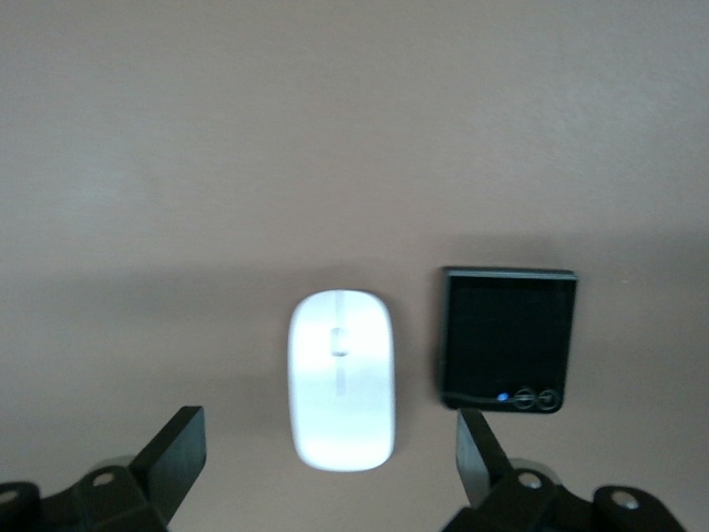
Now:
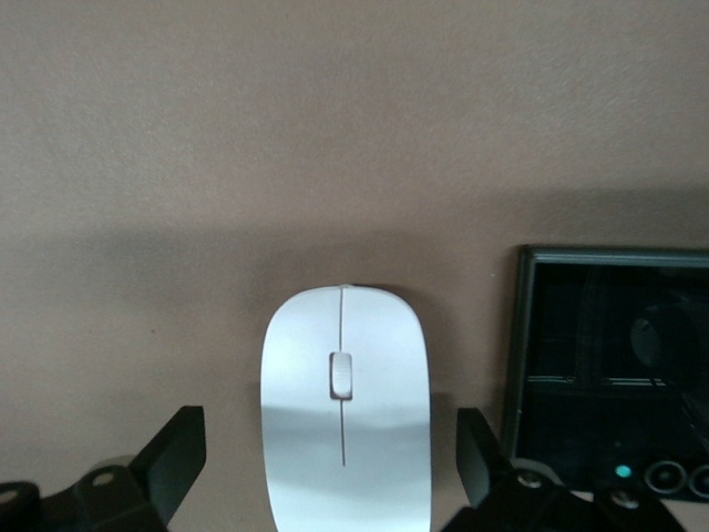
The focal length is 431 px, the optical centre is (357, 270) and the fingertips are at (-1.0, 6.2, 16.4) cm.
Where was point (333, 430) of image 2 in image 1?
[333, 374]
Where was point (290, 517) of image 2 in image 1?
[310, 427]
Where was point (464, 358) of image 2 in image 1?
[413, 332]
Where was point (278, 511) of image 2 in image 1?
[300, 426]
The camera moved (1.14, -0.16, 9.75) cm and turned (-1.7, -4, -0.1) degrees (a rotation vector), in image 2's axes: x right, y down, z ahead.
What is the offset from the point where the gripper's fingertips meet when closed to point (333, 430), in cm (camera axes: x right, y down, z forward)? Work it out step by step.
Same point in image 1: (333, 374)
Lens distortion: small
Corrected for the turn = (333, 374) rotated by (1.7, 4, 0.1) degrees = (363, 360)
Parallax in y = 360 − 430 = -70 px
Pixels from centre = 360 − 270 = 90 px
Depth = (focal length × move down − pixels from centre × move ahead) ÷ parallax = (431 × (-0.16) − 90 × 9.75) ÷ (-70) = (-68.96 − 877.5) ÷ (-70) = -946.46 ÷ (-70) = 13.5 cm
Right of the camera = (x − centre x) × depth ÷ focal length = (333 − 357) × 13.5 ÷ 431 = -0.8 cm
Down from the camera = (y − centre y) × depth ÷ focal length = (430 − 270) × 13.5 ÷ 431 = 5.0 cm
From the fingertips = (right, down, depth) − fingertips = (-0.8, 5.0, 13.5) − (-1.0, 6.2, 16.4) = (0.2, -1.2, -2.9) cm
Between the fingers? maybe
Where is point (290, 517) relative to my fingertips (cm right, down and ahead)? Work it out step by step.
Same point in image 1: (310, 427)
Lens distortion: small
Corrected for the turn = (310, 427) rotated by (1.7, 4, 0.1) degrees = (340, 412)
Parallax in y = 412 − 517 = -105 px
Pixels from centre = 412 − 270 = 142 px
Depth = (focal length × move down − pixels from centre × move ahead) ÷ parallax = (431 × (-0.16) − 142 × 9.75) ÷ (-105) = (-68.96 − 1384.5) ÷ (-105) = -1453.46 ÷ (-105) = 13.8 cm
Right of the camera = (x − centre x) × depth ÷ focal length = (290 − 357) × 13.8 ÷ 431 = -2.1 cm
Down from the camera = (y − centre y) × depth ÷ focal length = (517 − 270) × 13.8 ÷ 431 = 7.9 cm
From the fingertips = (right, down, depth) − fingertips = (-2.1, 7.9, 13.8) − (-1.0, 6.2, 16.4) = (-1.1, 1.7, -2.6) cm
Between the fingers? maybe
